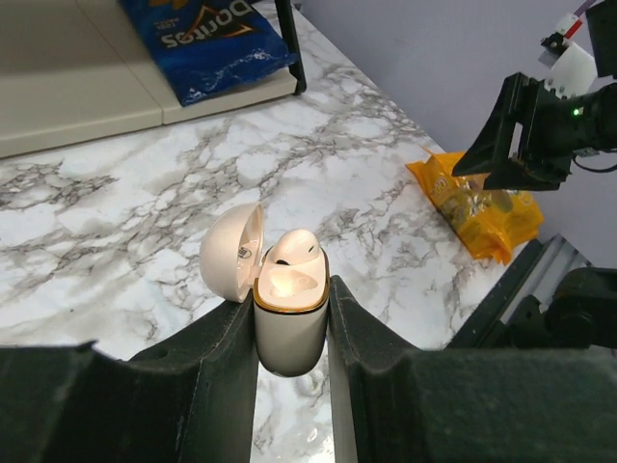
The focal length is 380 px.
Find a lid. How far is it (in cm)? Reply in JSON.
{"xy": [229, 253], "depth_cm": 10.5}
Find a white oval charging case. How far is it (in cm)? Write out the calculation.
Location: (290, 293)
Edges: (225, 212), (322, 349)
Size in the image = √((322 - 225)² + (349 - 212)²) = 168 px
Actual size ≈ 5.1 cm
Depth = focal length · actual size / size in the image = 380 · 5.1 / 168 = 11.5 cm
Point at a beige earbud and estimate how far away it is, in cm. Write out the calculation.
Location: (296, 248)
Edges: (274, 246), (319, 246)
Size in the image = 319 - 274 = 45 px
Actual size ≈ 1.6 cm
Depth = focal length · actual size / size in the image = 380 · 1.6 / 45 = 13.5 cm
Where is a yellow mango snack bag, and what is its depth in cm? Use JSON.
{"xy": [492, 221], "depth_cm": 54.4}
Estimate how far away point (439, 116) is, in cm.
76.0
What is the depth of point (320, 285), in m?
0.117
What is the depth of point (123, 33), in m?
0.518
